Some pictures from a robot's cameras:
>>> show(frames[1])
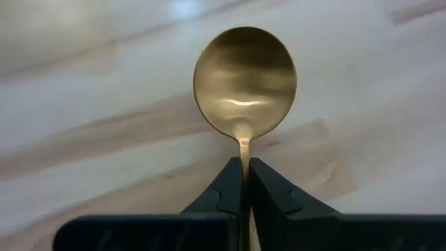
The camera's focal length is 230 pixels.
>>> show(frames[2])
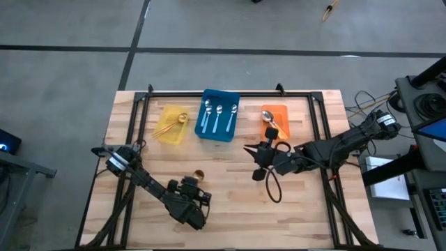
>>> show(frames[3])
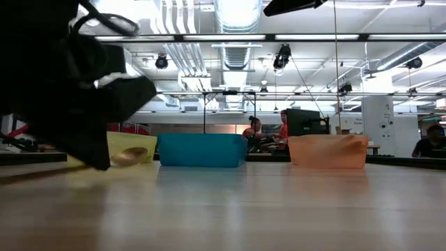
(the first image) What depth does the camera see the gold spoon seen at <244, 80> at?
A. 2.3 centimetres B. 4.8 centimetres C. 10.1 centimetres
C
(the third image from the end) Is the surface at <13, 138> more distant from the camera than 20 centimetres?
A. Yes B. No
B
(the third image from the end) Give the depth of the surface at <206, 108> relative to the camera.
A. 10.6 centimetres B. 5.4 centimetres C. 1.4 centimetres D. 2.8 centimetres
A
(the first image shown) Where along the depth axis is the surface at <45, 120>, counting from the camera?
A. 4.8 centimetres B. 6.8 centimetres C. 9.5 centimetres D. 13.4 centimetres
D
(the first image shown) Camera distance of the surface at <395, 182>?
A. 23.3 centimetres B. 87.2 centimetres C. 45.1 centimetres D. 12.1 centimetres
D
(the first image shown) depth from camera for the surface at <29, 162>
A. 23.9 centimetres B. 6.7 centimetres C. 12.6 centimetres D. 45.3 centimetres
C
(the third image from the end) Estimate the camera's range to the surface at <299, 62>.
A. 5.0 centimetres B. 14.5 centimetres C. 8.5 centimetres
B
